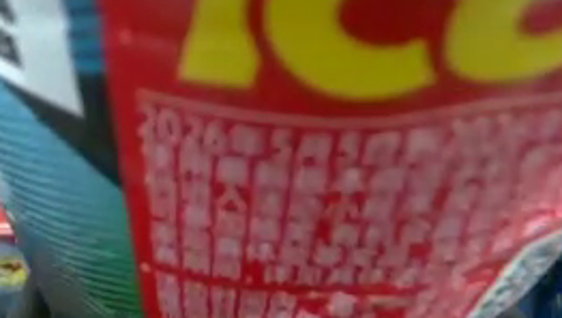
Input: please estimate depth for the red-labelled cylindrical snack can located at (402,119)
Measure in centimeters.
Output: 3.8cm
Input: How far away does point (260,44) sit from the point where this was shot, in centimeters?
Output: 3.5cm
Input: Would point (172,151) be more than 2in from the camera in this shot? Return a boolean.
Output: false
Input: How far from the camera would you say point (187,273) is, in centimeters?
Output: 4.8cm
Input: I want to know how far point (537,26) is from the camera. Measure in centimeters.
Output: 3.6cm
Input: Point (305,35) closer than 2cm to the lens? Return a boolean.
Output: false
